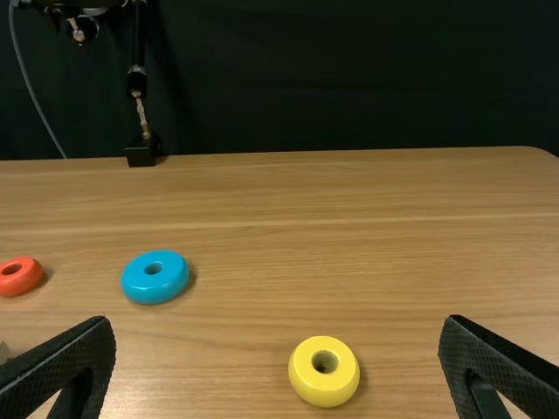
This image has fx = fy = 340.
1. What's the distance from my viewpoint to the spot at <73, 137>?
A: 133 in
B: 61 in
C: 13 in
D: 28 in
D
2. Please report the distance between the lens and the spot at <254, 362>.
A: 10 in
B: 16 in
A
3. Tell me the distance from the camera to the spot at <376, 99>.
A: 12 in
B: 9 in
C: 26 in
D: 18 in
C
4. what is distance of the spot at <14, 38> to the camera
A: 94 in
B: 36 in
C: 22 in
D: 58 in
C
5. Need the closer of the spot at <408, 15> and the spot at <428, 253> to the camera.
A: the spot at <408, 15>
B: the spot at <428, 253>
B
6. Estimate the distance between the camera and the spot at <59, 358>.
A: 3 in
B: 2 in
A
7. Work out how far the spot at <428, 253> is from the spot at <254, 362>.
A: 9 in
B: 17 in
A
